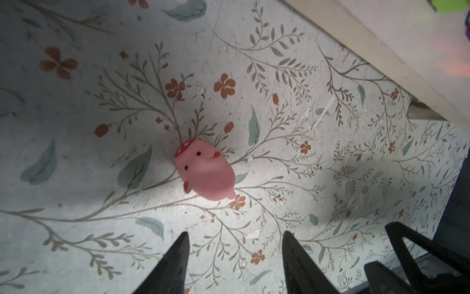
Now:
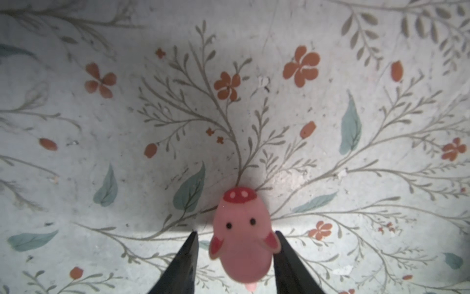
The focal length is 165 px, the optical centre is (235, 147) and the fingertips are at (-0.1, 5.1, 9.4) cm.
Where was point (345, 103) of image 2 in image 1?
[250, 113]
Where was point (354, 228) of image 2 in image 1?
[259, 199]
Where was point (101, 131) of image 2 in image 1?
[49, 107]
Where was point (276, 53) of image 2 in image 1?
[209, 74]
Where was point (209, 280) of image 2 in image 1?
[145, 259]
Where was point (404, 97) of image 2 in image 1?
[280, 114]
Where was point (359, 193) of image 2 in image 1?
[261, 173]
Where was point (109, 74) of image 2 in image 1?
[70, 60]
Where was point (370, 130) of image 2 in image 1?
[264, 131]
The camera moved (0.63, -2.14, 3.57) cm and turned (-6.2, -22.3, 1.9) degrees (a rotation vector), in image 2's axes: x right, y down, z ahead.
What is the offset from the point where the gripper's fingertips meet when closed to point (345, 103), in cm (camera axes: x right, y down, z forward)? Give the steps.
In image 1: (250, 113)
Lens distortion: small
Without the rotation = (250, 113) rotated by (6.2, 22.3, -1.9) degrees = (321, 86)
Disparity in x = 321 - 345 = -24 px
Pixels from centre = 321 - 235 = 86 px
Depth = (focal length * move right - pixels from centre * move ahead) / disparity = (165 * 0.63 - 86 * 3.57) / (-24) = (103.95 - 307.02) / (-24) = -203.07 / (-24) = 8.5 cm
Right of the camera: about 5.7 cm
Down from the camera: about -2.1 cm
From the fingertips = (right, down, depth) - fingertips = (5.7, -2.1, 8.5) - (-0.1, 5.1, 9.4) = (5.8, -7.2, -0.9) cm
Between the fingers? no
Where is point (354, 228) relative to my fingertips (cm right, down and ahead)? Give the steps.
In image 1: (259, 199)
Lens distortion: small
Without the rotation = (259, 199) rotated by (6.2, 22.3, -1.9) degrees = (332, 184)
Disparity in y = 184 - 228 = -44 px
Pixels from centre = 184 - 147 = 37 px
Depth = (focal length * move down - pixels from centre * move ahead) / disparity = (165 * (-2.14) - 37 * 3.57) / (-44) = (-353.1 - 132.09) / (-44) = -485.19 / (-44) = 11.0 cm
Right of the camera: about 8.0 cm
Down from the camera: about 5.1 cm
From the fingertips = (right, down, depth) - fingertips = (8.0, 5.1, 11.0) - (-0.1, 5.1, 9.4) = (8.1, 0.0, 1.6) cm
Between the fingers? no
